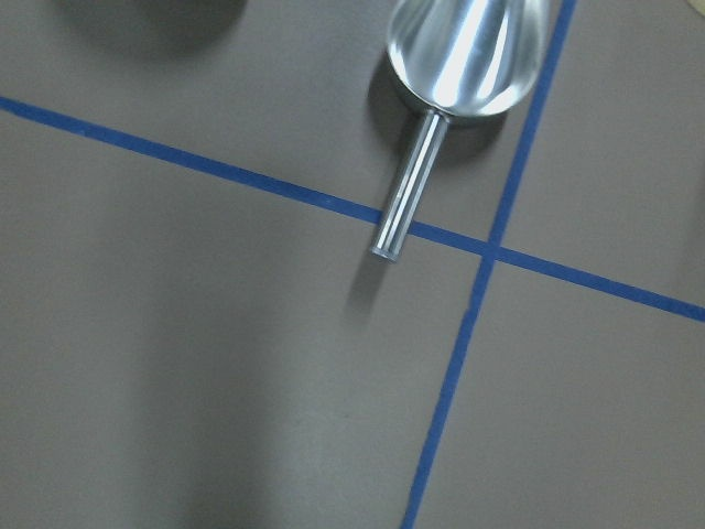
The camera is separated from the point at <102, 377> by 13.4 inches.
Going straight from the point at <165, 65> to the point at <578, 412> covers 14.6 inches.
In this image, the depth of the point at <315, 495> is roughly 13.8 inches.
In camera coordinates, the point at <165, 65> has a depth of 13.4 inches.
The point at <199, 220> is at a depth of 13.5 inches.
In this image, the depth of the point at <644, 441> is roughly 14.3 inches.
